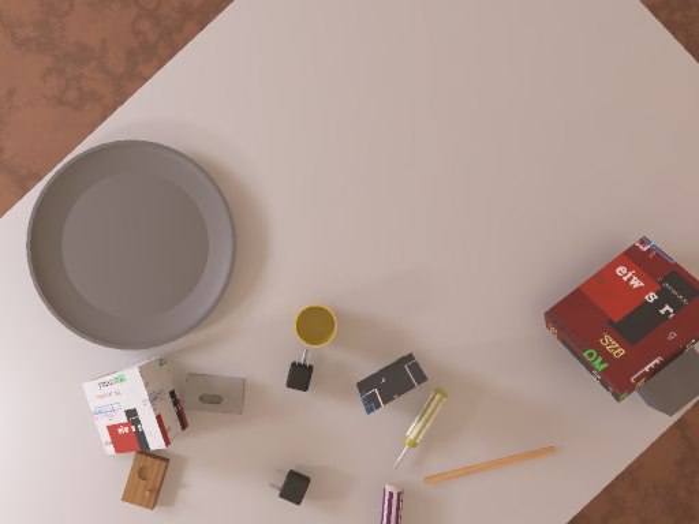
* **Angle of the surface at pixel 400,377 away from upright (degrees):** 17
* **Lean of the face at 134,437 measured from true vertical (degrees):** 49
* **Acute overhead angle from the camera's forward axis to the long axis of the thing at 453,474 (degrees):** 77
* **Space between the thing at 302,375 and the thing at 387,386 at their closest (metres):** 0.055
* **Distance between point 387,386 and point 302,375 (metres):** 0.101
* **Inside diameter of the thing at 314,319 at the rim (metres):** 0.046
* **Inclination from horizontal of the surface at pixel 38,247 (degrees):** 27
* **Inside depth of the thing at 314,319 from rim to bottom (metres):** 0.035
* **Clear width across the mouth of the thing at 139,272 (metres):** 0.243
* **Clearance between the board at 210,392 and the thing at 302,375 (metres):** 0.051
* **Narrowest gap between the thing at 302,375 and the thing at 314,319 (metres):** 0.010
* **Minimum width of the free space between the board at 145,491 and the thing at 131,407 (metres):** 0.007
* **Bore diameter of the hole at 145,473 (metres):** 0.018
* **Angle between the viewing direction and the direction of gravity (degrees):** 0
